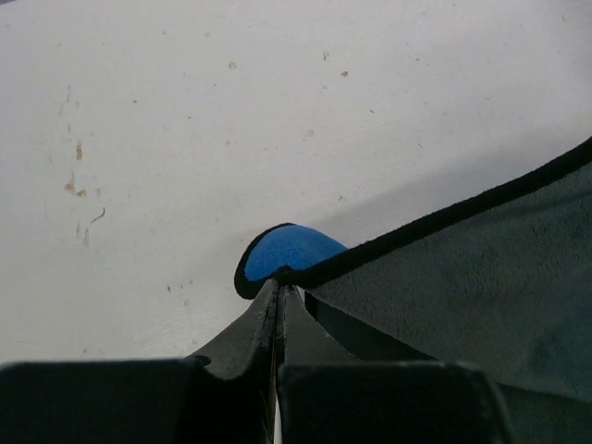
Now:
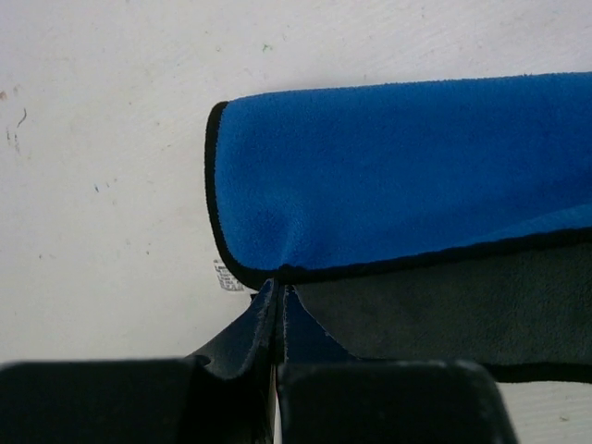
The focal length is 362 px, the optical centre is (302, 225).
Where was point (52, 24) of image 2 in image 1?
[151, 147]
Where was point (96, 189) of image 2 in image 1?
[168, 288]
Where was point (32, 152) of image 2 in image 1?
[103, 247]
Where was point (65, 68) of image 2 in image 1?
[156, 182]
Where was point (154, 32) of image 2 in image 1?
[248, 170]
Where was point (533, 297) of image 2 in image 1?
[541, 400]
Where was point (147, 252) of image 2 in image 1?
hidden
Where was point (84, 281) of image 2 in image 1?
hidden
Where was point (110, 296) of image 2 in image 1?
hidden
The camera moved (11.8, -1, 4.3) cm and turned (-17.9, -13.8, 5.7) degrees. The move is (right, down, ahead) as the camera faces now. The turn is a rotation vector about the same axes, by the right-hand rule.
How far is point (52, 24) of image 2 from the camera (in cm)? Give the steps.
Same point in image 1: (151, 147)
Lens distortion: small
Corrected for the turn = (151, 147) rotated by (17.9, 13.8, -5.7) degrees = (222, 39)
Parallax in x = 222 - 52 = 170 px
Pixels from centre = 222 - 302 = -80 px
Depth = (focal length * move right - pixels from centre * move ahead) / parallax = (362 * 11.8 - (-80) * 4.3) / 170 = (4271.6 - (-344)) / 170 = 4615.6 / 170 = 27.2 cm
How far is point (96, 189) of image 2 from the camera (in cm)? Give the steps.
Same point in image 1: (168, 288)
Lens distortion: small
Corrected for the turn = (168, 288) rotated by (17.9, 13.8, -5.7) degrees = (263, 181)
Parallax in x = 263 - 96 = 167 px
Pixels from centre = 263 - 302 = -39 px
Depth = (focal length * move right - pixels from centre * move ahead) / parallax = (362 * 11.8 - (-39) * 4.3) / 167 = (4271.6 - (-167.7)) / 167 = 4439.3 / 167 = 26.6 cm
